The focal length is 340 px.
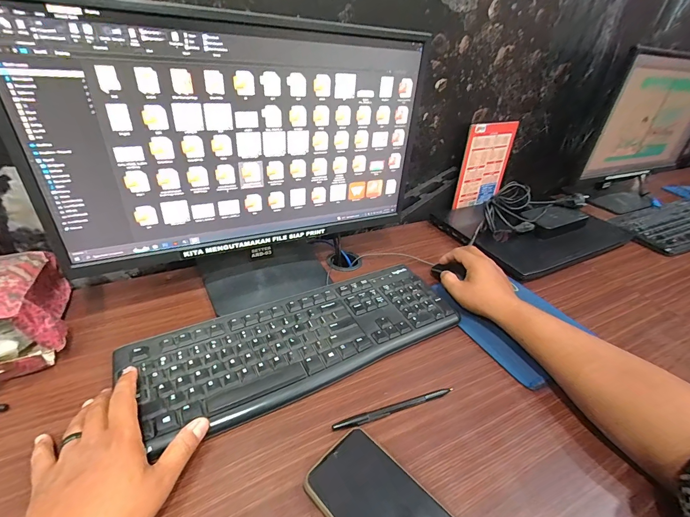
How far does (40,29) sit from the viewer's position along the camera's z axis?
0.990 feet

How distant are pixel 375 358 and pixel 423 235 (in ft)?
1.22

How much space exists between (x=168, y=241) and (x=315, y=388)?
27.4cm

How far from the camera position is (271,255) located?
588 mm

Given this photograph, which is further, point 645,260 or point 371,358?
point 645,260

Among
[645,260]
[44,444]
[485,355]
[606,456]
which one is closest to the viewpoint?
[44,444]

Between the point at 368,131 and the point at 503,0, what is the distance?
15.21 inches

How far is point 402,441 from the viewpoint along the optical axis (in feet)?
1.16

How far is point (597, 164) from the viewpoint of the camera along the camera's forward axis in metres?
0.86

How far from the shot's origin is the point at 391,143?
53.2 centimetres

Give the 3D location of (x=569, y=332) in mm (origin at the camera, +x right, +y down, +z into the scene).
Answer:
(280, 92, 418)

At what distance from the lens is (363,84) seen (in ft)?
1.52

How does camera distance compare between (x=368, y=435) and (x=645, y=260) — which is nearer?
(x=368, y=435)

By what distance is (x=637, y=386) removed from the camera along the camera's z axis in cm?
33.6

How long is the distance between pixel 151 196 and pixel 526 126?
82.1 centimetres

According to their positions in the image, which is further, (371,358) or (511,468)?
(371,358)

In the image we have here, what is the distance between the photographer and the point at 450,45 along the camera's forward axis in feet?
2.01

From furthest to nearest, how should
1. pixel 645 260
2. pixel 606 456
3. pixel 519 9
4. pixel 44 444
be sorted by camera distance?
pixel 645 260 > pixel 519 9 > pixel 606 456 > pixel 44 444

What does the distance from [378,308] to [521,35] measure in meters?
0.62

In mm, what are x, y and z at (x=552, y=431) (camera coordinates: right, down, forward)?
(234, 195, 378)

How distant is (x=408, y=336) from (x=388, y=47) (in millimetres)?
396

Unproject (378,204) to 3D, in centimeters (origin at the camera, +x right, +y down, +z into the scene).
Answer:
(5.9, -9.3, 58.3)

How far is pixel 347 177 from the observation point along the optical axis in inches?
20.70
